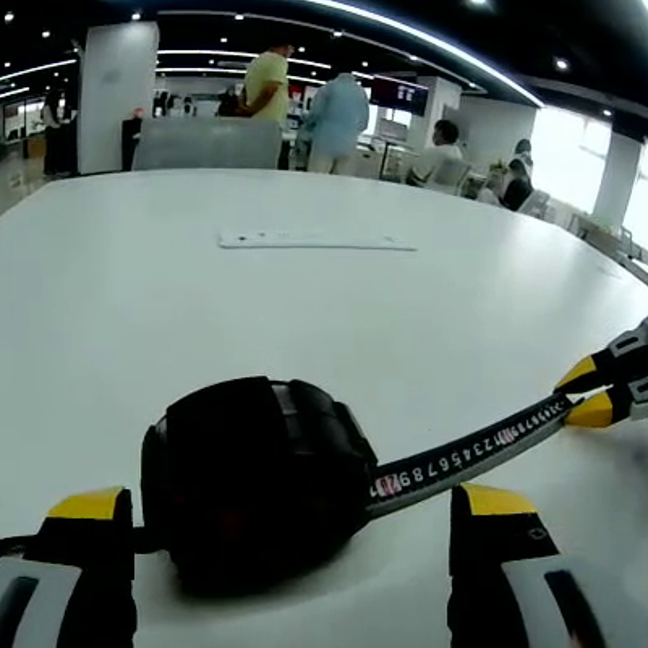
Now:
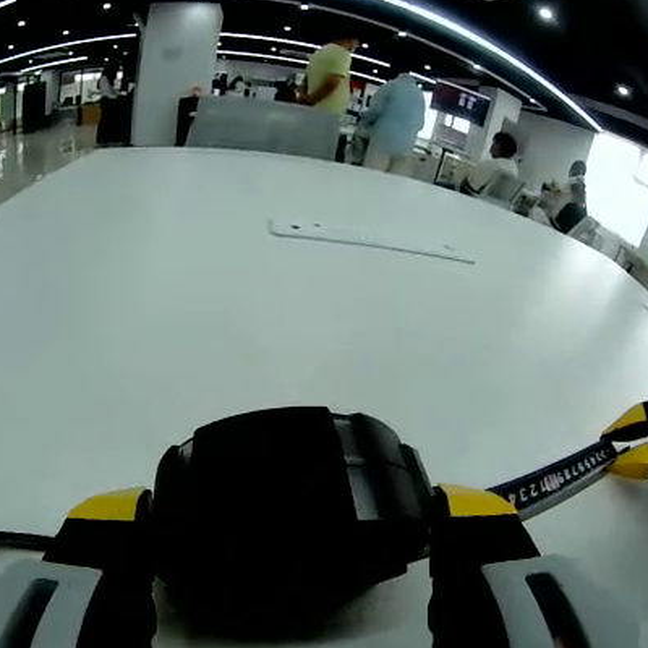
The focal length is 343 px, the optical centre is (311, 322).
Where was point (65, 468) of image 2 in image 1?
[61, 482]
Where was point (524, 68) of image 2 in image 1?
[460, 54]
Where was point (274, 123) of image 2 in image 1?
[217, 138]
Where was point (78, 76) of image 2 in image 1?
[21, 108]
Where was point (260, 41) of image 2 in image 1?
[197, 55]
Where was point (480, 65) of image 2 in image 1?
[417, 56]
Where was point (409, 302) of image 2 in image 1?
[357, 293]
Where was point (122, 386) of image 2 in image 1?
[102, 402]
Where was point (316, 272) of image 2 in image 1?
[267, 277]
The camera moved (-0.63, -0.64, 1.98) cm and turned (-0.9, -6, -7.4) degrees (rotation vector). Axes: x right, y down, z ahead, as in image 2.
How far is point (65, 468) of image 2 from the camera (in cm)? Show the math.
Same point in image 1: (61, 482)
Lens distortion: too large to triangulate
Estimated depth ≈ 12.5 cm
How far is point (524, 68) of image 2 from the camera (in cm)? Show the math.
Same point in image 1: (460, 54)
Lens distortion: too large to triangulate
Estimated depth ≈ 310.9 cm
